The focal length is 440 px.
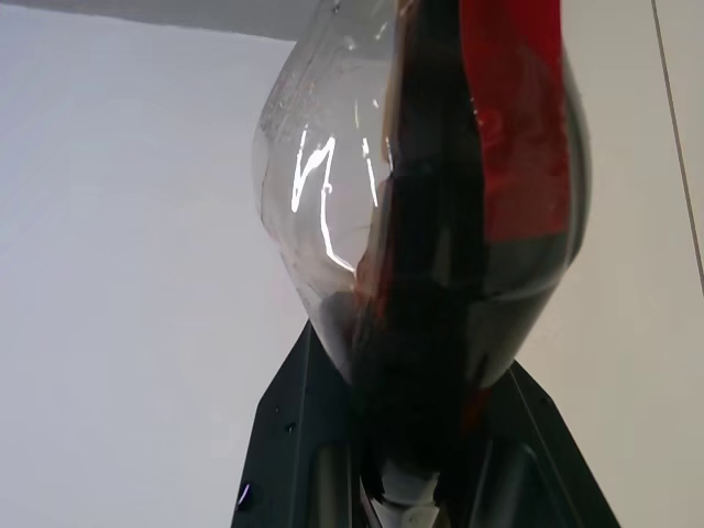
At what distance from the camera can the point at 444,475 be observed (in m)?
0.068

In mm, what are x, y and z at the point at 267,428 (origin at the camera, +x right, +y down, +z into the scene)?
(-12, 23, 62)

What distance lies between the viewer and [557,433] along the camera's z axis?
0.211ft

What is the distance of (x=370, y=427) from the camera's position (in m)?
0.064

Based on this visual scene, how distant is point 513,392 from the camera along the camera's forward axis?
0.070 metres

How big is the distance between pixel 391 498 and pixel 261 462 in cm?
2.7

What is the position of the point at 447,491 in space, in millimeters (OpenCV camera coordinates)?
(16, 36, 70)

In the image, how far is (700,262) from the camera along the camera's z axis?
25.1 centimetres

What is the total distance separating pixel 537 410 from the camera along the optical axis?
6.7 centimetres

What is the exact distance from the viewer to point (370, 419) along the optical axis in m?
0.063

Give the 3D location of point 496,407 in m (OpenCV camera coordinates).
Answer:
(0.023, 0.022, 0.067)

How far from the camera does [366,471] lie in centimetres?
7.0

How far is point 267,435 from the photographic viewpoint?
0.061m
